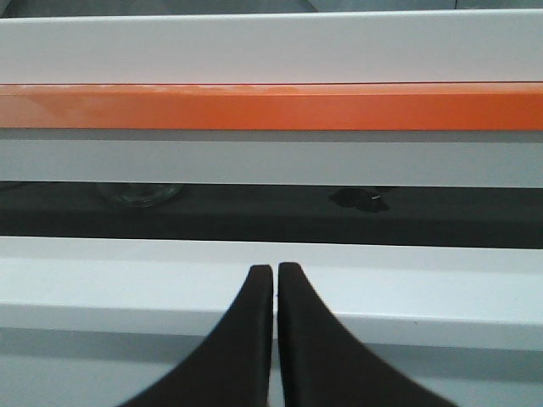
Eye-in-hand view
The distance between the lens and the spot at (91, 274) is 256 mm.
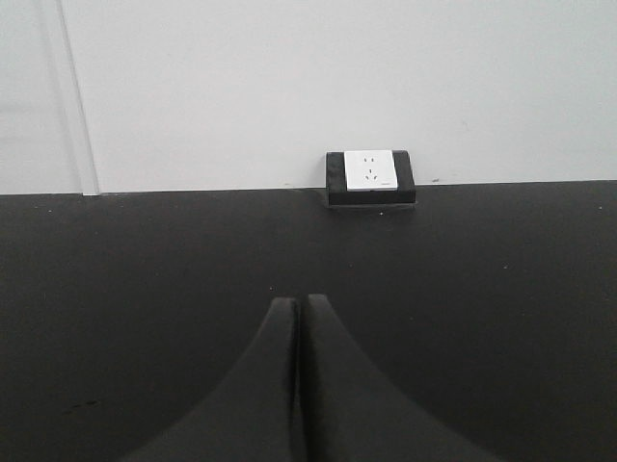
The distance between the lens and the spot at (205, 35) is 775 mm.
